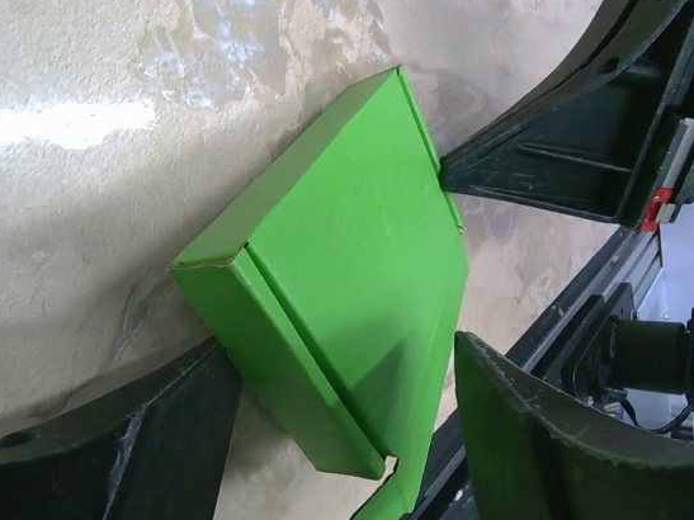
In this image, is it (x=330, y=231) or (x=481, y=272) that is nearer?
(x=330, y=231)

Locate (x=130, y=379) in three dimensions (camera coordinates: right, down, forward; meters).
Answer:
(-0.061, 0.034, 0.141)

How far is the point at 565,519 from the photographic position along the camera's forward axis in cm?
6.4

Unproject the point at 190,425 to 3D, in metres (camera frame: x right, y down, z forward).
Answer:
(-0.033, 0.035, 0.105)

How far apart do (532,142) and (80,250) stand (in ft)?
0.57

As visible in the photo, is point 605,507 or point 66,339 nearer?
point 605,507

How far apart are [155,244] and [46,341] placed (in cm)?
3.8

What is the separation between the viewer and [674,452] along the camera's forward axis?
0.06 meters

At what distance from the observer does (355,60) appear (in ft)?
0.70

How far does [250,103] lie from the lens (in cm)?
17.2

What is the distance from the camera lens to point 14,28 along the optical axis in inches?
4.82

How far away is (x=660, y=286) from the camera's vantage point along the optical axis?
648 mm

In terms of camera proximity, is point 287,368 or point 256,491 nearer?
point 287,368

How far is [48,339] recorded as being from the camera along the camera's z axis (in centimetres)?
12.7

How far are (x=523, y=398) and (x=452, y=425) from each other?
0.623ft

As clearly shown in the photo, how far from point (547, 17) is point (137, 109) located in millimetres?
351

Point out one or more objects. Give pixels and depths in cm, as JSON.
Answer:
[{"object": "paper box", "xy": [341, 269], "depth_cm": 14.2}]

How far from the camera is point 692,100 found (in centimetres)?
19.5
